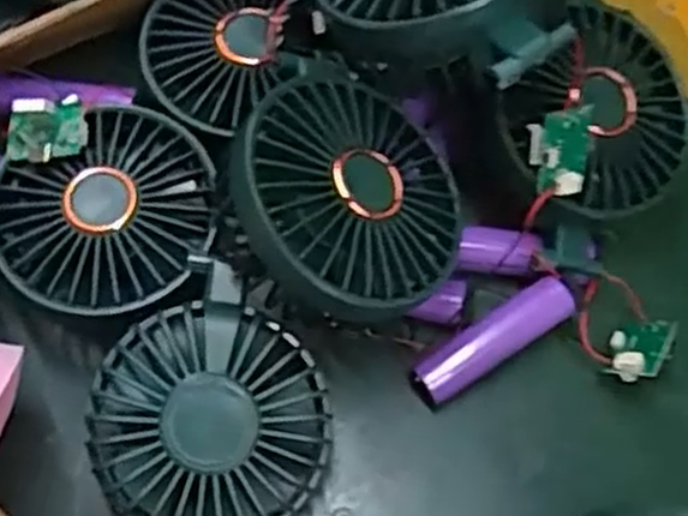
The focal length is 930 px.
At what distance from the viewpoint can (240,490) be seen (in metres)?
0.310

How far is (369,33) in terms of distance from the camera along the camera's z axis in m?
0.323

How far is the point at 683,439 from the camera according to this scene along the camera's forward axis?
0.358m

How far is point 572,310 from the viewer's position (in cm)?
36.5

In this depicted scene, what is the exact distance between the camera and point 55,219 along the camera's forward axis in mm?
348

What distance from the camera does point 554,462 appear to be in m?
0.354

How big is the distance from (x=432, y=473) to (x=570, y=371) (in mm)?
70

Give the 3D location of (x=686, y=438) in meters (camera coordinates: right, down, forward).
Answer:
(0.132, 0.071, 0.358)

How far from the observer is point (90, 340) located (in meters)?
0.372

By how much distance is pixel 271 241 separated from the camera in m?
0.299

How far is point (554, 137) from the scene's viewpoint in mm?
330

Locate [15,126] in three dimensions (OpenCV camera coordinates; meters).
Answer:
(-0.127, -0.049, 0.358)

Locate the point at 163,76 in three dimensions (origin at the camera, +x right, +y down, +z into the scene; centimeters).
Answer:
(-7.2, -7.1, 37.6)

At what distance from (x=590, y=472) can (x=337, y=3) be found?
0.649 feet
